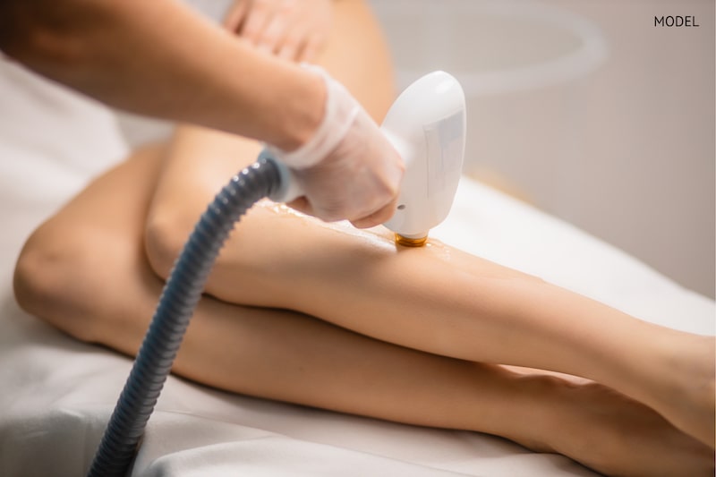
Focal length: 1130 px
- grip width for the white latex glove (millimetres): 97
